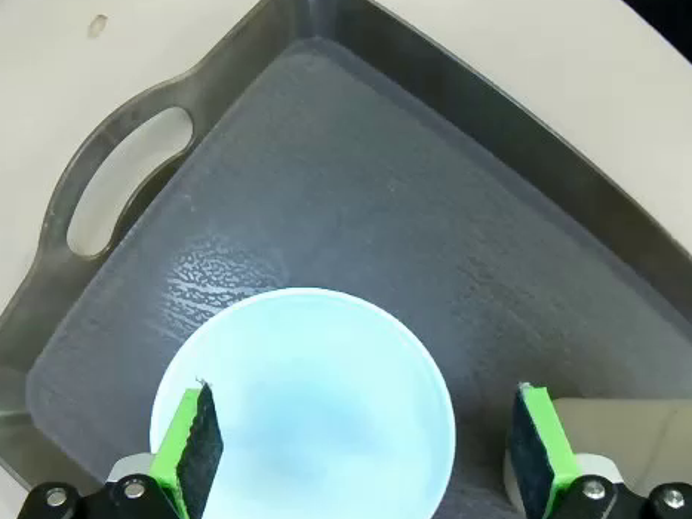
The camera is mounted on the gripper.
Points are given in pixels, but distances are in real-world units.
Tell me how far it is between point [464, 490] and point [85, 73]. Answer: 11.5 inches
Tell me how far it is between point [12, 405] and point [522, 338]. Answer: 10.0 inches
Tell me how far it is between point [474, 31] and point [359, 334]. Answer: 7.7 inches
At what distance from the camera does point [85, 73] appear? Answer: 10.1 inches
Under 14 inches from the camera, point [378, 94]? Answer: yep
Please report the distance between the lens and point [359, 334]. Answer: 7.7 inches
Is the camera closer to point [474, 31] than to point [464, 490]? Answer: nope
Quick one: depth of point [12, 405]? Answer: 8.7 inches
